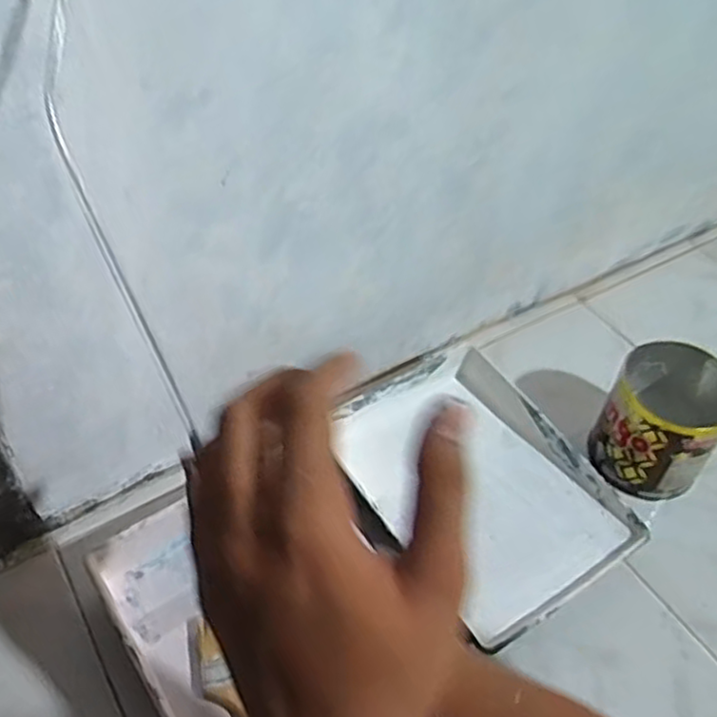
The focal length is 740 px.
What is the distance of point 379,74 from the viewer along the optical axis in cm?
79.2

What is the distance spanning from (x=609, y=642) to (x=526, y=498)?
20.4cm

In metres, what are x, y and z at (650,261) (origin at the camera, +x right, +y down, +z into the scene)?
(0.558, -0.184, 1.412)

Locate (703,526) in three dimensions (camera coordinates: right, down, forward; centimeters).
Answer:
(50.1, 24.4, 106.1)

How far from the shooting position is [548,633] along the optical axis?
0.879m

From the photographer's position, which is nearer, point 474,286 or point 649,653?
point 649,653

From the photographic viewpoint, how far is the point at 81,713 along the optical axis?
0.795 metres

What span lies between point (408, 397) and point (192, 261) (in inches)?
15.56

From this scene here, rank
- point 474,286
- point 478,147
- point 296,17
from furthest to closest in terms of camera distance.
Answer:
point 474,286, point 478,147, point 296,17

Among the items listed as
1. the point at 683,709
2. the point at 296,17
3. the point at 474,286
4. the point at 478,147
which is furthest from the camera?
the point at 474,286

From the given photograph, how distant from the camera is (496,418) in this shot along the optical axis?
110.1cm

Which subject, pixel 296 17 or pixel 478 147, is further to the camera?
pixel 478 147

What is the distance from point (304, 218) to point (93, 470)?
1.391 feet

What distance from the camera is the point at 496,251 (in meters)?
1.159

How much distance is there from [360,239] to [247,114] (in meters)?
0.268

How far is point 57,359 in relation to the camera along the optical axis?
2.596 ft

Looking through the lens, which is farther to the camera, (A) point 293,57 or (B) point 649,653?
(B) point 649,653

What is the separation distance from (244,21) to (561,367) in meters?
0.799

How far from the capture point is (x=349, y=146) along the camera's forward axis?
843mm

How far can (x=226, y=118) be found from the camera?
719 mm

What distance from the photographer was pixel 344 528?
0.842ft

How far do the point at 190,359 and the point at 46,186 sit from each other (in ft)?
0.994

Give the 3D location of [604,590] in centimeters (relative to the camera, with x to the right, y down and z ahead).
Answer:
(31.1, 29.3, 92.1)
